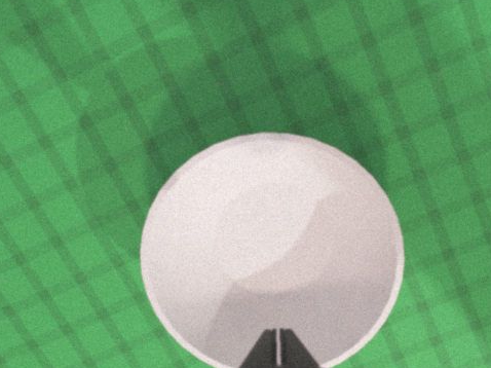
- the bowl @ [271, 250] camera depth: 21.7 cm
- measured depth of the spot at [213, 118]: 21.1 cm
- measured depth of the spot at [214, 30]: 20.3 cm
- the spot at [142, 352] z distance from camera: 23.9 cm
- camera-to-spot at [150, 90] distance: 21.1 cm
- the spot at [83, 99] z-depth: 21.5 cm
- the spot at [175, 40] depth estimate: 20.6 cm
